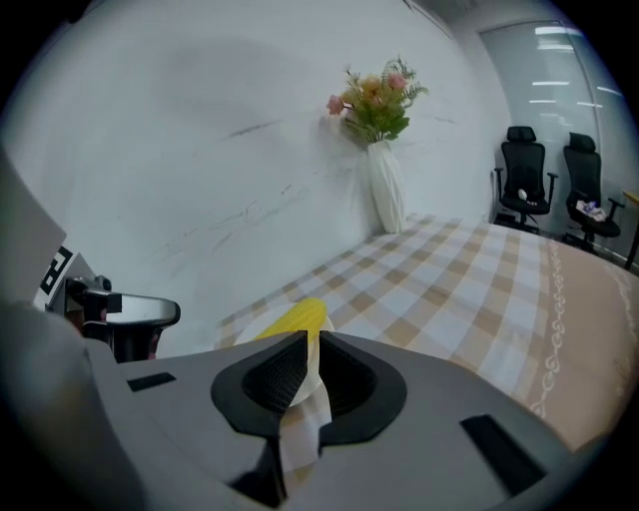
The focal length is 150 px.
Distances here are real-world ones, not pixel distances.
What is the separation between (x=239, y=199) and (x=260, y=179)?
5.3 cm

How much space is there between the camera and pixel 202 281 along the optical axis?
25.7cm

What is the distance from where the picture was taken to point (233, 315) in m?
0.28

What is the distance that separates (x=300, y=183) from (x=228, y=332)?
1.051 feet

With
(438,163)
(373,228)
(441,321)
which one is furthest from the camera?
(438,163)

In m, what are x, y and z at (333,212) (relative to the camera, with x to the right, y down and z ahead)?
(0.037, -0.098, 0.329)

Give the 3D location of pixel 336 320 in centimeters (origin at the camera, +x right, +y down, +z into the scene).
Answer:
(2.7, 8.9, 19.6)

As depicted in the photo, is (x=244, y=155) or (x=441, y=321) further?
(x=244, y=155)

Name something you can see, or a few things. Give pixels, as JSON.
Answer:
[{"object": "corn", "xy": [291, 320]}]

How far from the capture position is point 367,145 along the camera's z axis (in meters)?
0.28

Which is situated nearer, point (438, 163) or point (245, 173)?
point (245, 173)

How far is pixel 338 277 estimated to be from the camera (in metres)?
0.28

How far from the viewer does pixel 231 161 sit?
0.22 meters

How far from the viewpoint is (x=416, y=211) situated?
1.448ft

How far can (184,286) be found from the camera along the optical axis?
0.799ft

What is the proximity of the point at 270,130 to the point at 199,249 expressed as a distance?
0.26 meters

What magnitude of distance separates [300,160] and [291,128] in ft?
0.22

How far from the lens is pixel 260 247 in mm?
287
